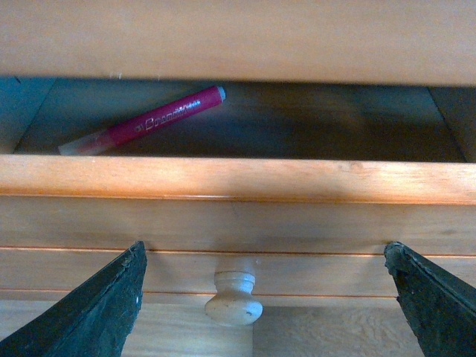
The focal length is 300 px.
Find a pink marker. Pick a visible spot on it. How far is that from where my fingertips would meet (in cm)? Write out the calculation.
Where the fingertips would meet: at (261, 248), depth ~ 10.0 cm
Pink marker: at (145, 121), depth ~ 21.6 cm
Ahead = object depth - fingertip depth = 21.6 - 10.0 = 11.6 cm
Right of the fingertips ~ -7.6 cm
Down from the fingertips ~ -6.7 cm
Distance = sqrt(ahead**2 + right**2 + down**2) = sqrt(11.6**2 + (-7.6)**2 + (-6.7)**2) = 15.4 cm
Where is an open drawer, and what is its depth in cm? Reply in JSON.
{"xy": [238, 179], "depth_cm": 7.6}
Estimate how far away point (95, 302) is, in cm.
7.2
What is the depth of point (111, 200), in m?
0.082
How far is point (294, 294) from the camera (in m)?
0.127
